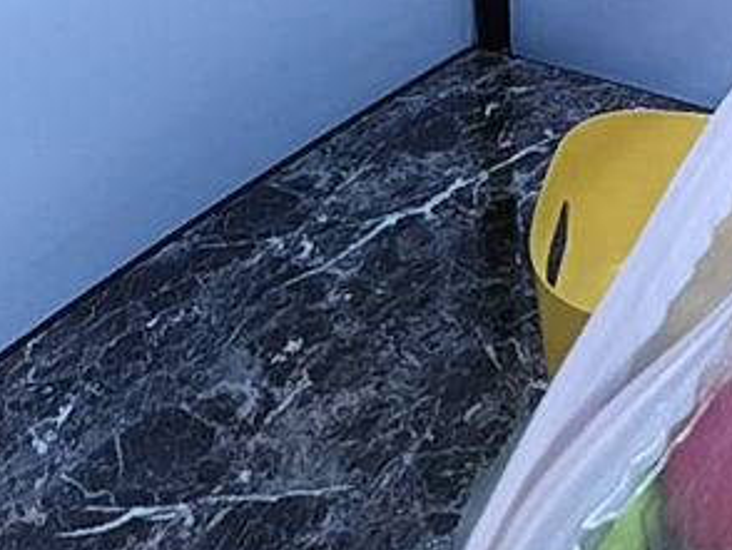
The spot at pixel <568, 546> has a depth from the camera of 10.1 centimeters.
The spot at pixel <666, 180> has a depth from the camera of 53.1 centimeters.
The spot at pixel <334, 531> has a depth from the camera of 43.6 centimeters.
